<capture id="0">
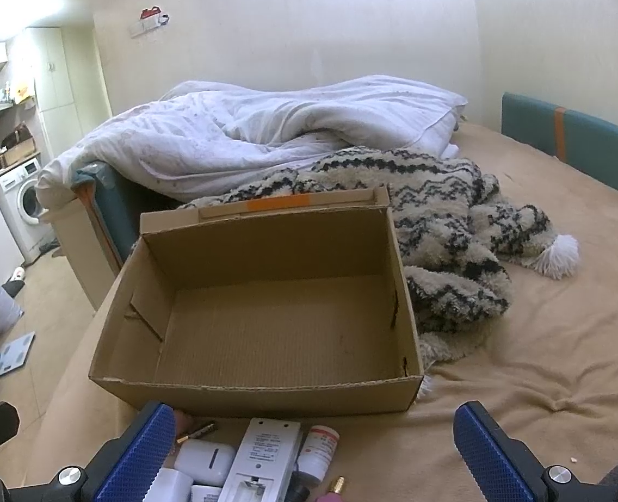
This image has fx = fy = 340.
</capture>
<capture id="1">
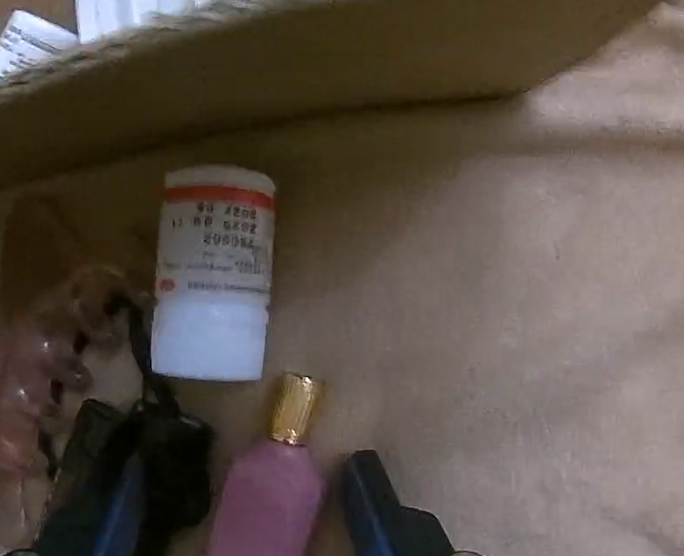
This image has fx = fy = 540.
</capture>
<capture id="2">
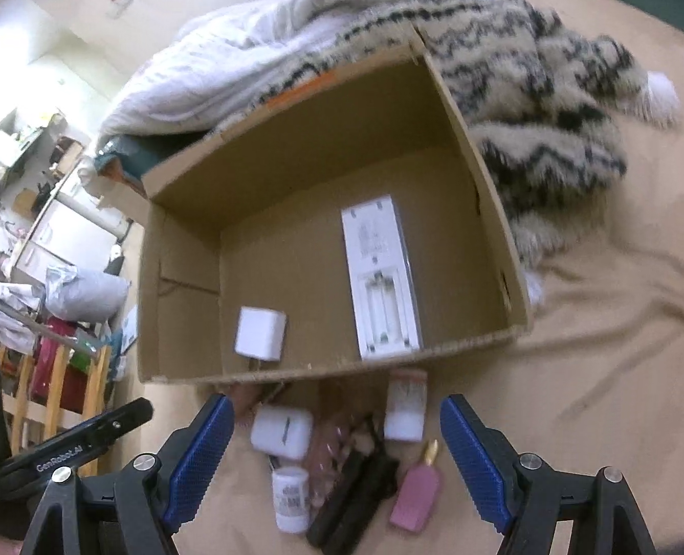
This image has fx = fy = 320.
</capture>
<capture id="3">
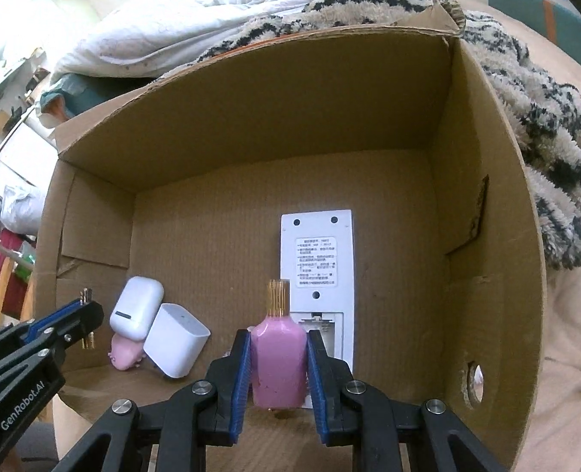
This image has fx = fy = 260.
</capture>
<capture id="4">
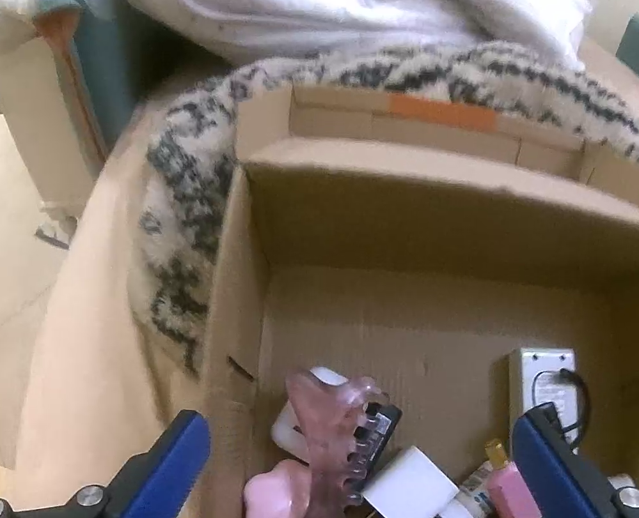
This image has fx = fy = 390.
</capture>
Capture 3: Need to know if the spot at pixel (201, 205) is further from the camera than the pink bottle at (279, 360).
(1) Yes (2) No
(1) Yes
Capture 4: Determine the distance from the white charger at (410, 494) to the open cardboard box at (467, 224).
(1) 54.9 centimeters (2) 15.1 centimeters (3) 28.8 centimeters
(2) 15.1 centimeters
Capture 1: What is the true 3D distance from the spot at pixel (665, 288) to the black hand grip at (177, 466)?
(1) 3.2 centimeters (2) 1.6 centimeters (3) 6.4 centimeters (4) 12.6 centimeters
(4) 12.6 centimeters
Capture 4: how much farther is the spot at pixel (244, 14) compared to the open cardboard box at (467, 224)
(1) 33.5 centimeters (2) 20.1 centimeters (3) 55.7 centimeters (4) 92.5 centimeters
(2) 20.1 centimeters
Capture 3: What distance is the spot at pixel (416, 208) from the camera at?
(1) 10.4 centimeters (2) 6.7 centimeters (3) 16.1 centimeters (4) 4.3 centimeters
(3) 16.1 centimeters
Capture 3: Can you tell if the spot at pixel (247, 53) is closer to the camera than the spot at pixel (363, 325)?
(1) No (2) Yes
(2) Yes
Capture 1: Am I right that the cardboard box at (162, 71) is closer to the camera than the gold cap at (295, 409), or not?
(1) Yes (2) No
(1) Yes
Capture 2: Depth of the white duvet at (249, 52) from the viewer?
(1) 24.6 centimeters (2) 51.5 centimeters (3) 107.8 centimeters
(2) 51.5 centimeters
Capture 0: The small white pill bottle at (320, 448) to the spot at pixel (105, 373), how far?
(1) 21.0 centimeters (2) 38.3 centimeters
(1) 21.0 centimeters
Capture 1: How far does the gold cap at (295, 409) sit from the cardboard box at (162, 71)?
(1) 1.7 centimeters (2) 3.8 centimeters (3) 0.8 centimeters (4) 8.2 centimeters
(4) 8.2 centimeters
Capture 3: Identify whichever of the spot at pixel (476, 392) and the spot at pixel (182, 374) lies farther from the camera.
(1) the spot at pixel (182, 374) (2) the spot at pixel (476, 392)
(1) the spot at pixel (182, 374)
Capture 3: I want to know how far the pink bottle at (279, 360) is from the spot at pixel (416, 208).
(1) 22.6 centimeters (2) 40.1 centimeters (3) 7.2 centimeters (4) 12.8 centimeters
(4) 12.8 centimeters
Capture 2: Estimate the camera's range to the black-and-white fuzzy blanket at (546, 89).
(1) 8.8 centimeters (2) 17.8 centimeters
(2) 17.8 centimeters
